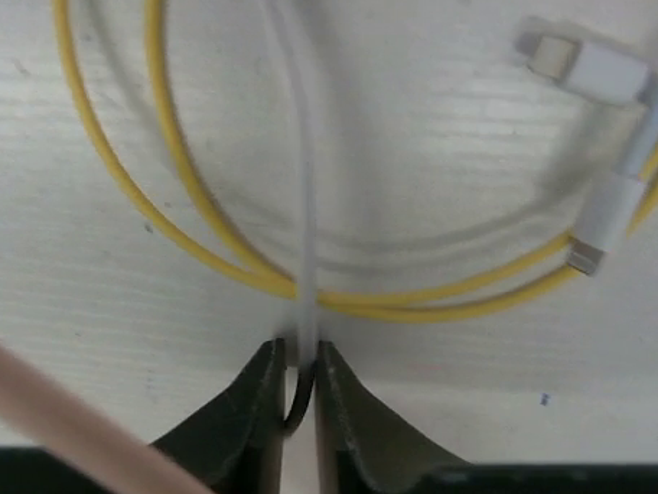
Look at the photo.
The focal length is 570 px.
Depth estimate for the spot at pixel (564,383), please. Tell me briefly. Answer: 0.150 m, roughly.
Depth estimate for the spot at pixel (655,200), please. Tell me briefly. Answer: 0.121 m, roughly.
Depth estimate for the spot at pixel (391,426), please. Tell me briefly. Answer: 0.087 m, roughly.
